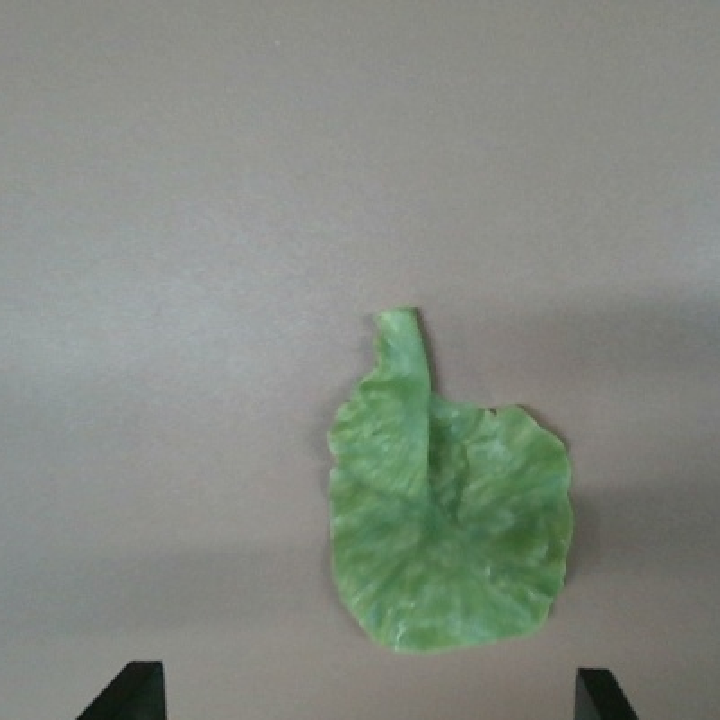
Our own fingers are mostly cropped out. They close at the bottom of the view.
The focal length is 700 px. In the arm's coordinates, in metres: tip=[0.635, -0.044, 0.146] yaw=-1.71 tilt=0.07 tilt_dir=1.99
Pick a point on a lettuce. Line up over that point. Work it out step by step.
Lettuce: at (449, 519)
Going straight down, the gripper lands at: (409, 544)
Gap right in the picture ≈ 0.018 m
Gap up in the picture ≈ 0.011 m
Picture right, in the arm's axes = (cos(yaw), sin(yaw)) = (cos(-1.71), sin(-1.71)) = (-0.139, -0.990)
Picture up, in the arm's axes = (-sin(yaw), cos(yaw)) = (0.990, -0.139)
Move = gap right * picture right + gap up * picture up = 0.018 * (-0.139, -0.990) + 0.011 * (0.990, -0.139) = (0.008, -0.019) m
Goal = tip + move = (0.635, -0.044) + (0.008, -0.019) = (0.643, -0.063) m
Distance to move = sqrt(0.008^2 + (-0.019)^2) = 0.021 m
Lined up before the move (within 0.02 m)? 0.021 >= 0.02, so no
